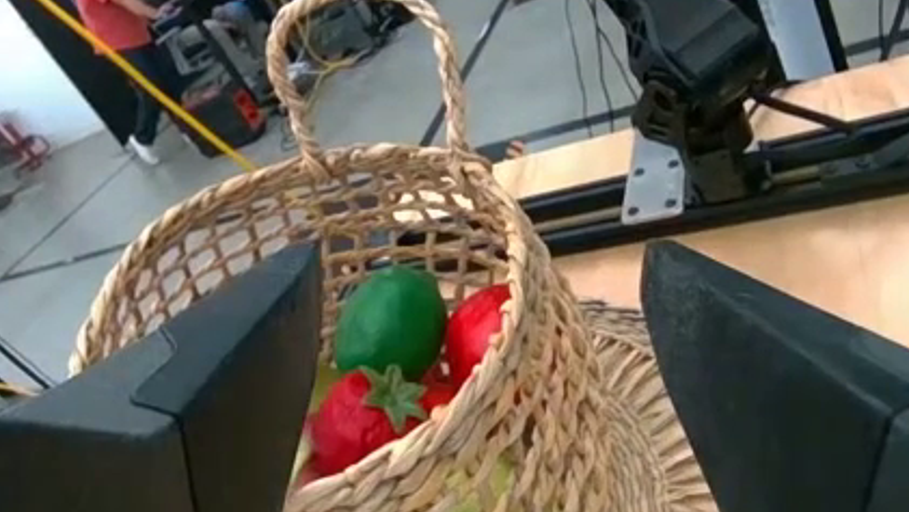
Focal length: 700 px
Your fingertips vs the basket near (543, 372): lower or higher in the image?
higher
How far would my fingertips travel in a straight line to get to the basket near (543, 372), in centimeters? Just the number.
20.0
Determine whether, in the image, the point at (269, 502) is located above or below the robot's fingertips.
below
